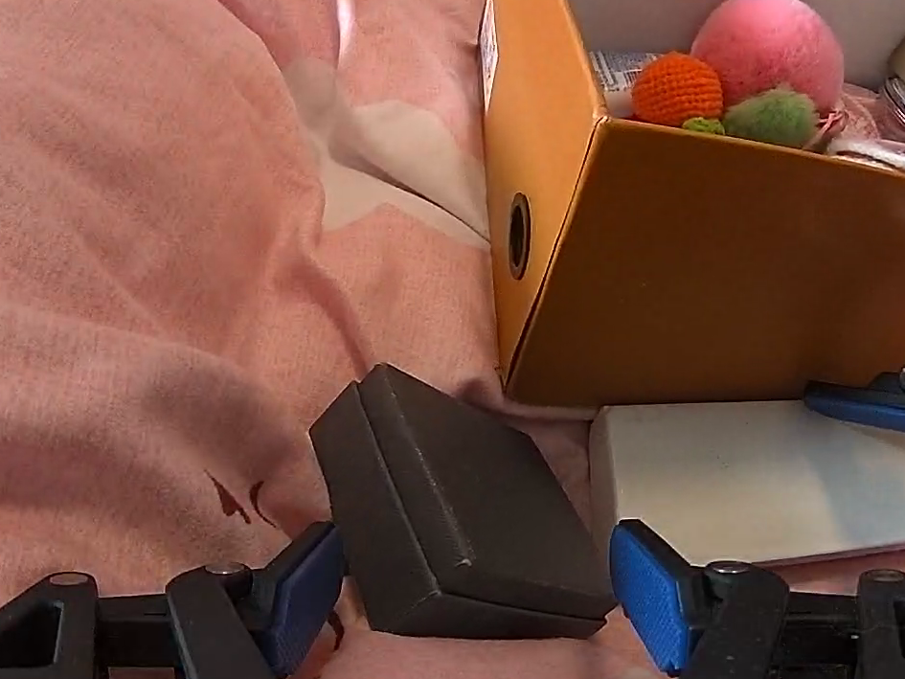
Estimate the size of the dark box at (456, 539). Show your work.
Actual span ≈ 8.2 cm
Edges: (357, 382), (519, 639)
Span in pixels = sqrt((519 - 357)^2 + (639 - 382)^2) = 304 px
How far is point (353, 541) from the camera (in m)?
0.175
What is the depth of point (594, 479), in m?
0.239
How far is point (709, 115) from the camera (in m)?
0.294
